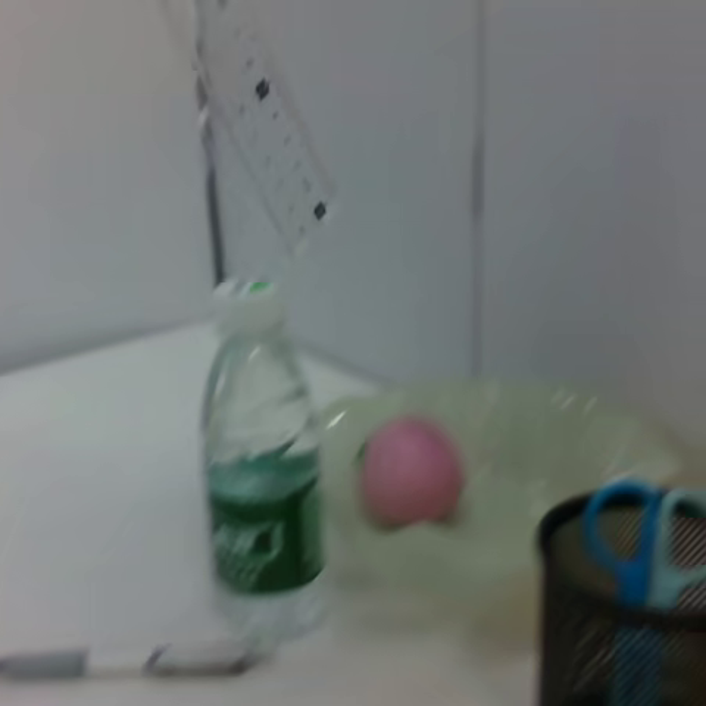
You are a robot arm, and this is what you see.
[request] In the real world, how long is the bottle, in cm?
[reply] 18.8cm
[request] narrower than 3cm, the bottle? Write 1 for yes and 0 for no.
[reply] 0
